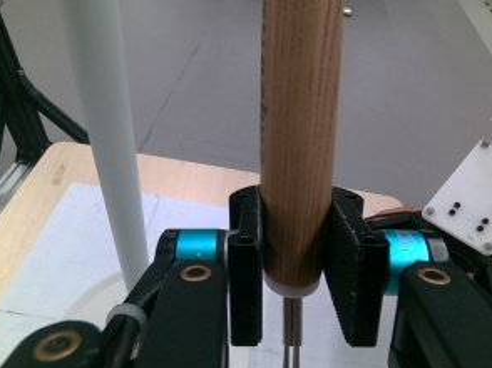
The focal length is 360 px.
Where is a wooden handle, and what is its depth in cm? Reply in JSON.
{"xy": [300, 20], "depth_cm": 8.1}
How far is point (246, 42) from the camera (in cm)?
212.4
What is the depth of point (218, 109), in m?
1.669
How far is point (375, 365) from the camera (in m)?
0.415
